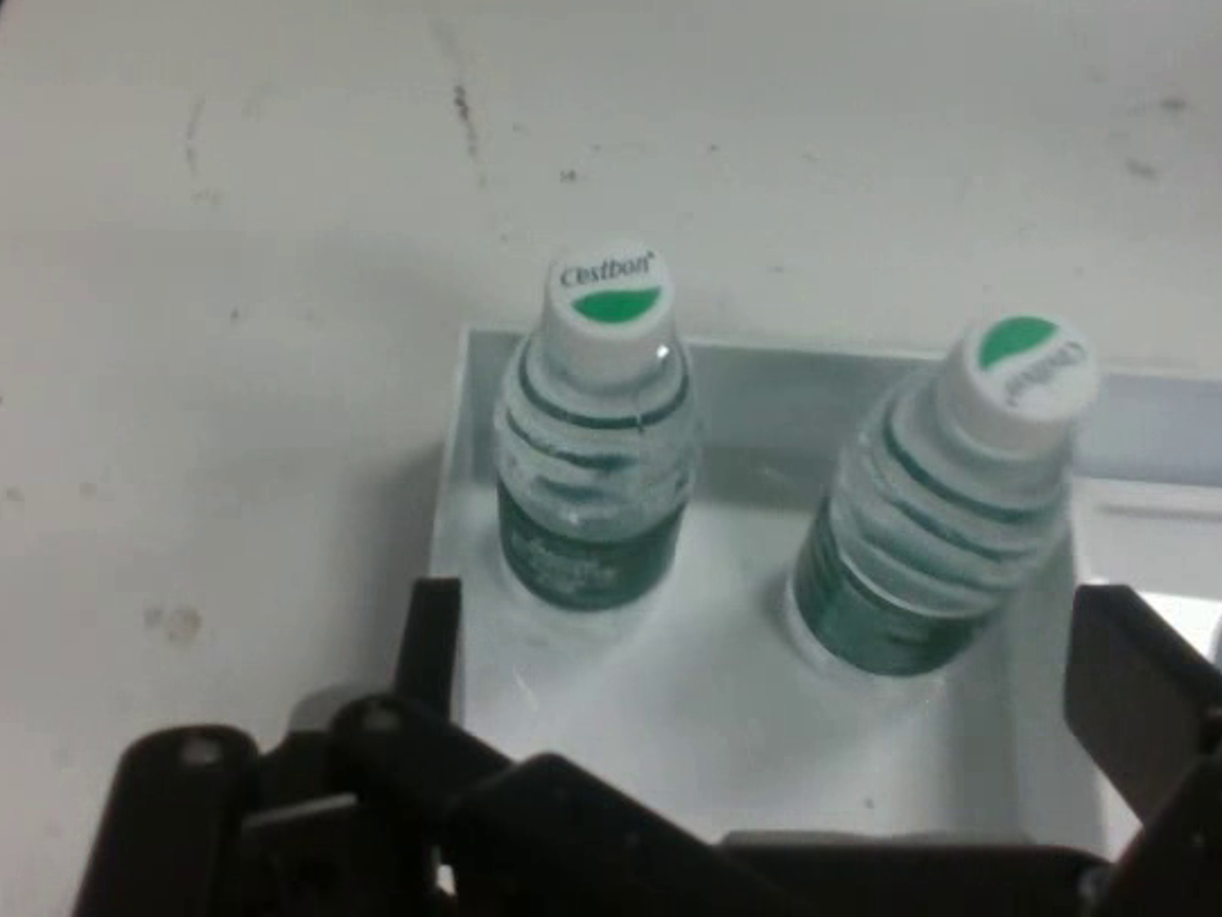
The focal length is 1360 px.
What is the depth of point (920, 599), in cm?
38.6
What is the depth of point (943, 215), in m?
0.57
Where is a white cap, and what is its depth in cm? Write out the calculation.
Position in the image: (1019, 376)
Opposite edges: (977, 441), (1060, 322)
Apparent size = sqrt((1060 - 977)**2 + (441 - 322)**2) = 145 px
Physical size ~ 3.4 cm
Depth = focal length * physical size / apparent size = 1360 * 3.4 / 145 = 31.9 cm
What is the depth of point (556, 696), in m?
0.47
